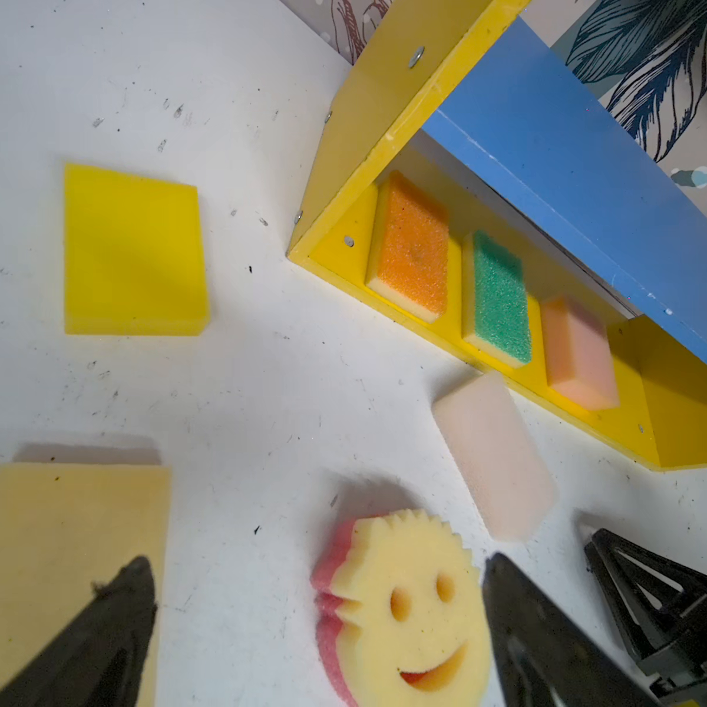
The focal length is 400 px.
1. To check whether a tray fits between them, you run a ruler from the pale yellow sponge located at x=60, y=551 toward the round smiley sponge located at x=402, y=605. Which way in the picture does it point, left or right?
right
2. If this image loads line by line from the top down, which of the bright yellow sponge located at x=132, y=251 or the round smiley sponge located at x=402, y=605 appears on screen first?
the bright yellow sponge
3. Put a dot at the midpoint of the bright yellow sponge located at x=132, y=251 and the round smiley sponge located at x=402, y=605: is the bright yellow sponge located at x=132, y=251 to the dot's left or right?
left
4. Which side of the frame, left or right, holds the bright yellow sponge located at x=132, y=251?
left
